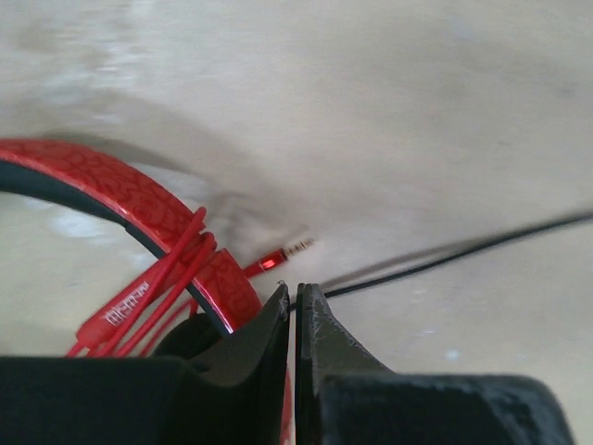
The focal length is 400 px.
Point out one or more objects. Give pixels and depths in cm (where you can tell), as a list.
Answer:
- red-and-black headset (137, 199): 13.7 cm
- thin black cable (498, 241)
- desk (480, 111): 16.0 cm

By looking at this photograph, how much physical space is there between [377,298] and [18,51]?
0.180m

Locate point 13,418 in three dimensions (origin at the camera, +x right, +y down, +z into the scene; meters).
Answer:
(-0.023, 0.016, 0.033)

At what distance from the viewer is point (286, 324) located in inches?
4.50

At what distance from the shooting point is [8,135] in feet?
0.548

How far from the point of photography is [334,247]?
7.20 inches

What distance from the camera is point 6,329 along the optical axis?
0.200m

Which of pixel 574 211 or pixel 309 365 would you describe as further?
pixel 574 211

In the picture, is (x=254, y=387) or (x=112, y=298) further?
(x=112, y=298)

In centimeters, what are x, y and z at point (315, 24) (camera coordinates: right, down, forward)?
(0.7, -7.5, 15.0)

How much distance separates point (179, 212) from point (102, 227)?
5.7 cm

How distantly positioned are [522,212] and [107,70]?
185 mm

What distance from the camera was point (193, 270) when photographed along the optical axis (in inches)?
5.54

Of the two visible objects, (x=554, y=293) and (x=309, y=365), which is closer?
(x=309, y=365)

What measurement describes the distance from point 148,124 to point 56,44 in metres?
0.042

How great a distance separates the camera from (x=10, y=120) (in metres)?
0.165

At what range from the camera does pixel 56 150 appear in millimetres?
140

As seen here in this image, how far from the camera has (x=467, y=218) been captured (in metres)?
0.177
